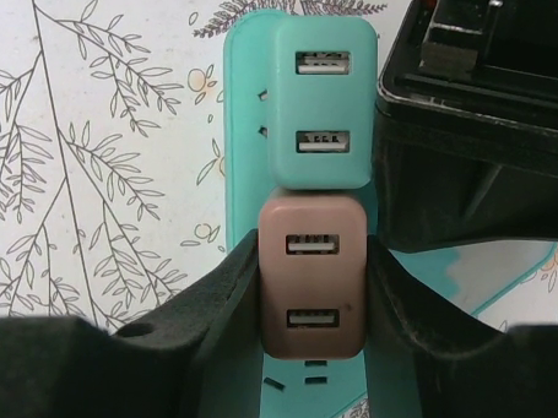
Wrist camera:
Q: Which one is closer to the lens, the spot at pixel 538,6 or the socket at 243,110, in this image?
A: The spot at pixel 538,6
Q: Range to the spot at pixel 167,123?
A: 17.9 centimeters
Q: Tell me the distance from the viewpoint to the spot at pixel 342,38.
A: 10.9 centimeters
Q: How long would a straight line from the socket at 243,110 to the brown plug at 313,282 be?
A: 7.3 centimeters
